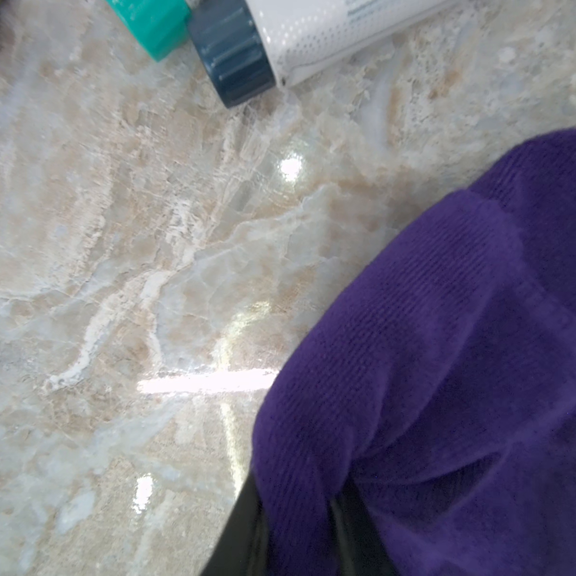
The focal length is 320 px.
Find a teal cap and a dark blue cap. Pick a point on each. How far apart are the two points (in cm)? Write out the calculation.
Teal cap: pixel (165, 34), depth ≈ 10.5 cm
Dark blue cap: pixel (223, 30), depth ≈ 9.6 cm
Gap in the image plane ≈ 2.2 cm
Depth gap = 10.5 - 9.6 = 0.9 cm
Distance = √(gap in the image plane² + depth gap²) = √(2.2² + 0.9²) = 2.4 cm
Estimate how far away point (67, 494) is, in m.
0.18
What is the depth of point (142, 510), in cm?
18.0
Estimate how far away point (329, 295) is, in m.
0.14
